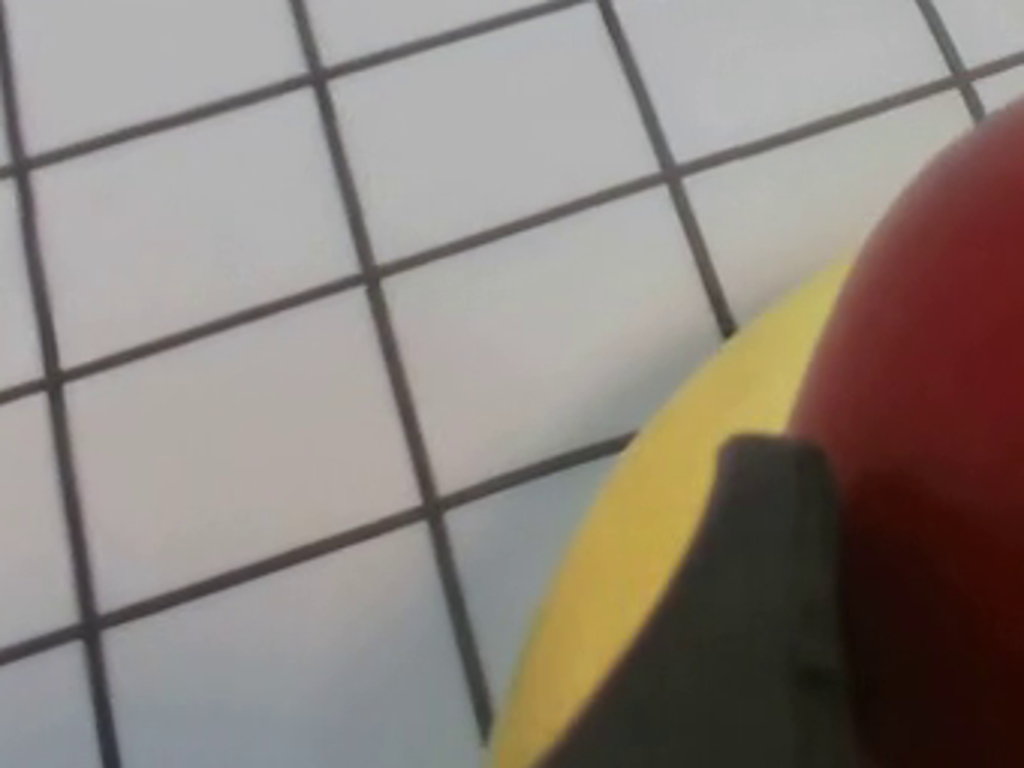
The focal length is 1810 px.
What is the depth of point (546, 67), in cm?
30.5
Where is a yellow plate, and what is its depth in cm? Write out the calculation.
Position in the image: (633, 537)
Endpoints: (491, 737), (823, 275)
Size in pixels = √((823 − 491)² + (737 − 275)²) = 569 px
Actual size ≈ 7.8 cm
Distance = focal length × actual size / size in pixels = 1810 × 7.8 / 569 = 24.8 cm
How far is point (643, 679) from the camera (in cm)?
8.6
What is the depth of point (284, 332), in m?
0.282
